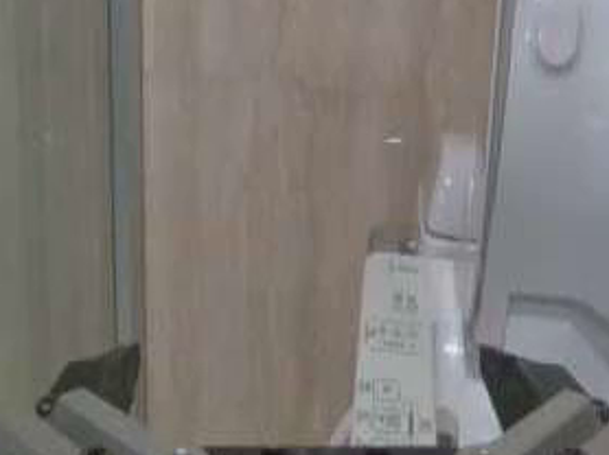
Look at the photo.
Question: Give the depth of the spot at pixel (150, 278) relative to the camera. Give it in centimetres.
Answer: approximately 104.2 cm

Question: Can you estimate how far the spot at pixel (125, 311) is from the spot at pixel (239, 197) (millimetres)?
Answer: approximately 207 mm

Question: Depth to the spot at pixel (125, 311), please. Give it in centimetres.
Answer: approximately 102.2 cm

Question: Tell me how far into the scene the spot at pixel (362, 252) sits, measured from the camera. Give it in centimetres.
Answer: approximately 99.9 cm

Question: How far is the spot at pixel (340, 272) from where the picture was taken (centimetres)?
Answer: approximately 101.0 cm

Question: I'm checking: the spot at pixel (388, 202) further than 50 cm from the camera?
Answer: yes

